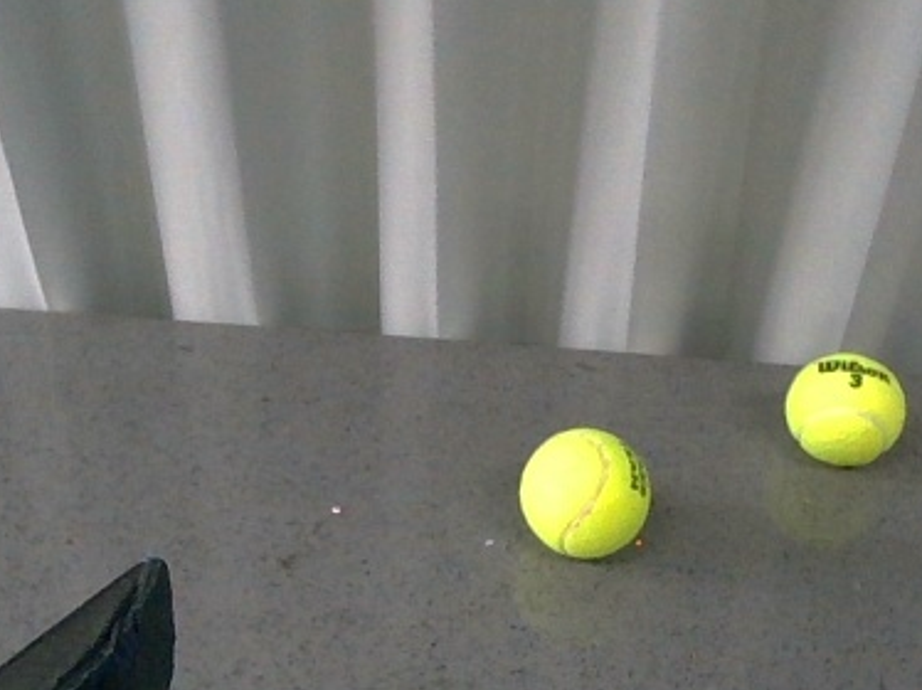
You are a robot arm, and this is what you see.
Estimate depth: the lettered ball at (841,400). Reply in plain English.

That's 0.57 metres.

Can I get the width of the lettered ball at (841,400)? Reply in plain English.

0.07 metres wide.

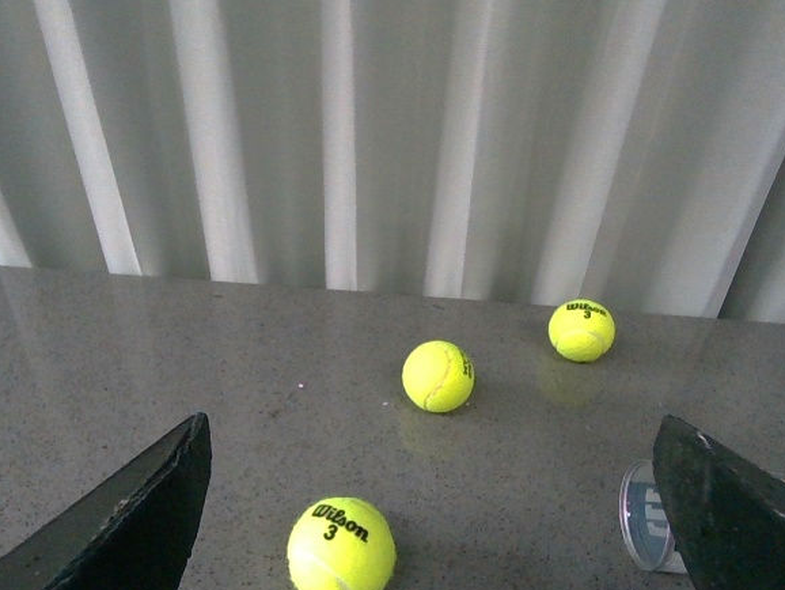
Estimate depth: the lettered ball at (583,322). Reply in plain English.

That's 0.57 metres.

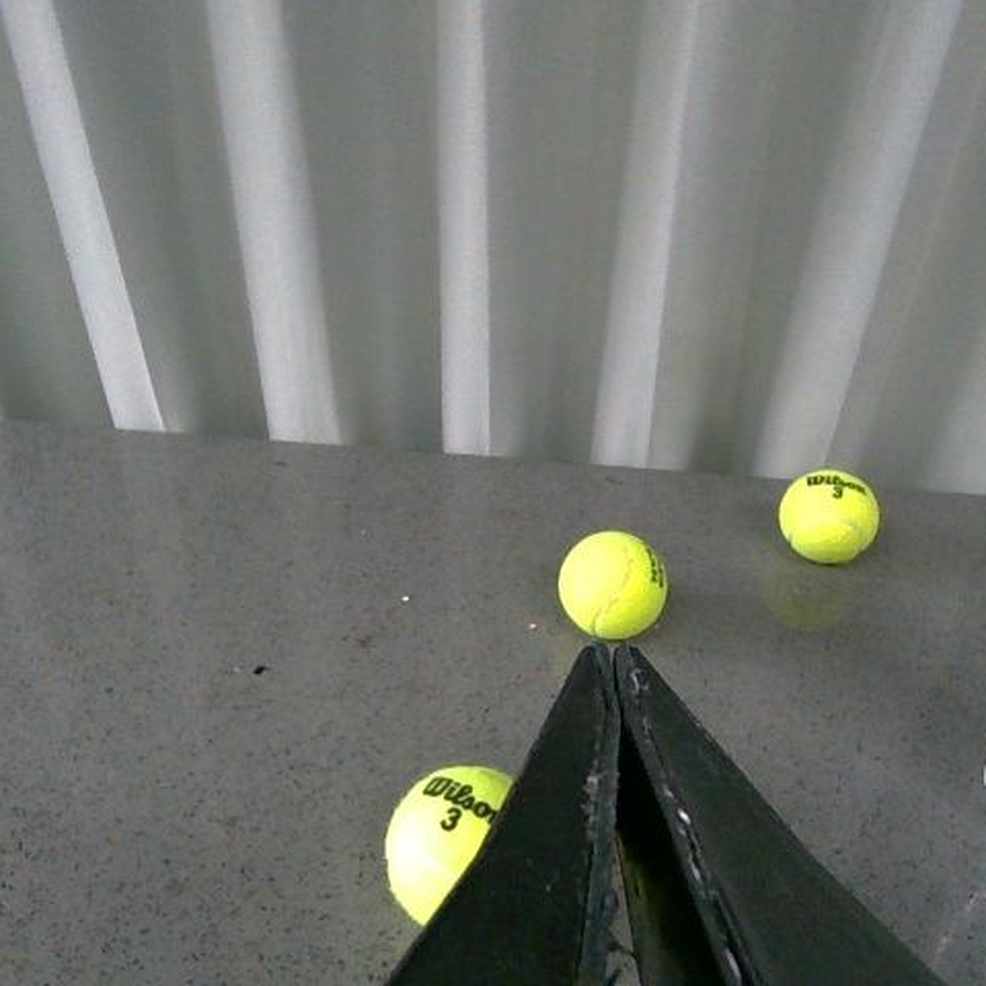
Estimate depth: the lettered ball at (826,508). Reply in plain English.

That's 0.57 metres.

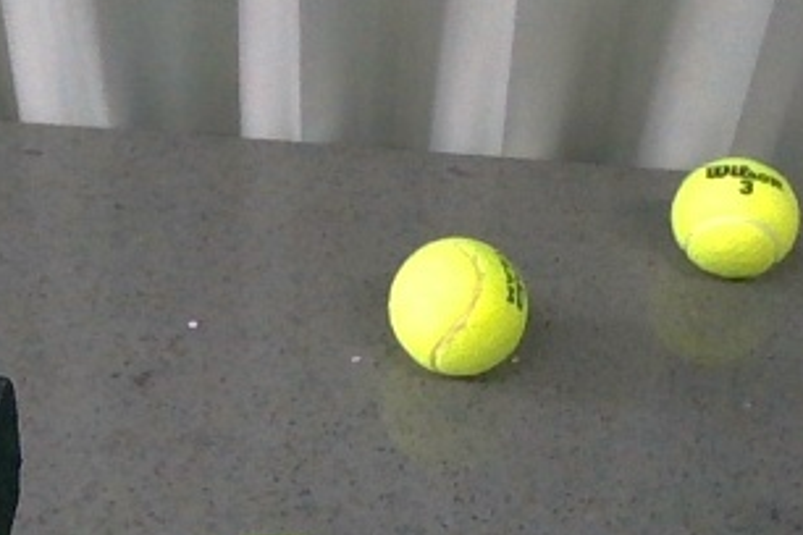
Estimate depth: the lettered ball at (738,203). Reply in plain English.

That's 0.57 metres.

